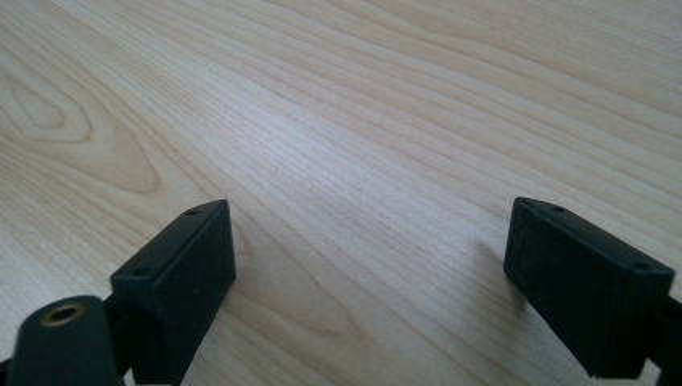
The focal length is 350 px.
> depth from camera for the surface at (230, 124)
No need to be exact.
around 5 inches
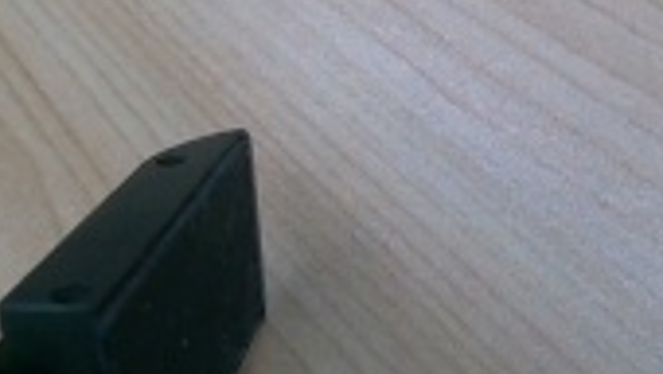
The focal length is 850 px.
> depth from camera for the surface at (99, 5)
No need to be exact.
around 5 inches
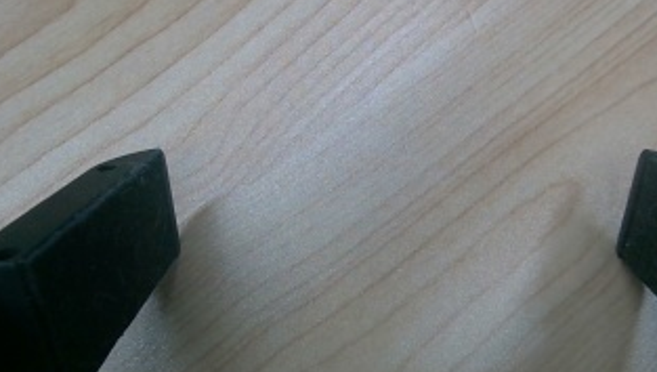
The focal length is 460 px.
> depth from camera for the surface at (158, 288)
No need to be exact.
around 4 inches
